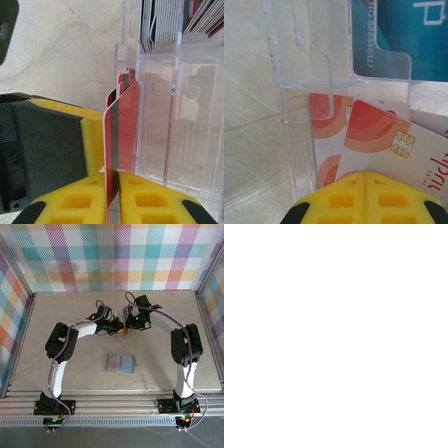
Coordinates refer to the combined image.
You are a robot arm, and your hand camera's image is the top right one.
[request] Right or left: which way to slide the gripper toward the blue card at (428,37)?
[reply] Going by the photo, right.
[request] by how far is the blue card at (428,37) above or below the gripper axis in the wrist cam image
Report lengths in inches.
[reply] You need 2.6 inches up.
